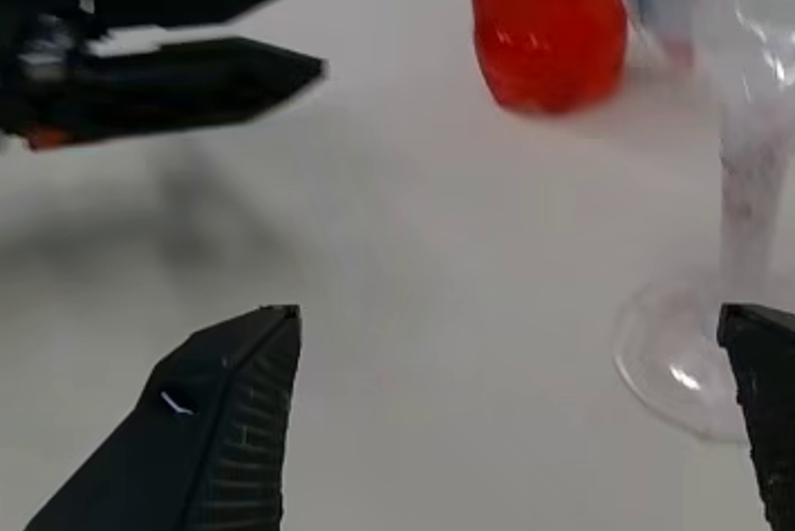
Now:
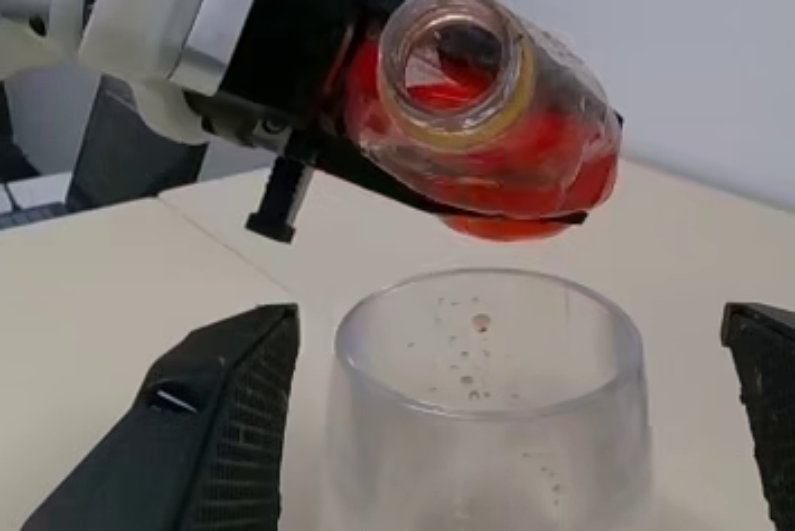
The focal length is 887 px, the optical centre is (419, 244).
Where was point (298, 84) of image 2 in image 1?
out of view
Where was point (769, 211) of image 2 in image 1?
out of view
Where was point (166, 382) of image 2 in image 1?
on the gripper
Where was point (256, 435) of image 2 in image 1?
on the gripper
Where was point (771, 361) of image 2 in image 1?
on the gripper
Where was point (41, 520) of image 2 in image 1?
on the gripper
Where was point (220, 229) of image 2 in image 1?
out of view
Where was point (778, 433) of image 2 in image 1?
on the gripper
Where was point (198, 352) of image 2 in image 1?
on the gripper
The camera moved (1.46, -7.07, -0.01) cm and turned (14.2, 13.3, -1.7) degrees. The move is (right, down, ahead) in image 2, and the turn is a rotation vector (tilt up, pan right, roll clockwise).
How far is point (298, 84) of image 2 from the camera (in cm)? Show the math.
In image 1: out of view, so can't triangulate
Estimated depth ≈ 20.7 cm
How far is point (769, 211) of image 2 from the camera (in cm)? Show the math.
In image 1: out of view, so can't triangulate
Estimated depth ≈ 66.4 cm
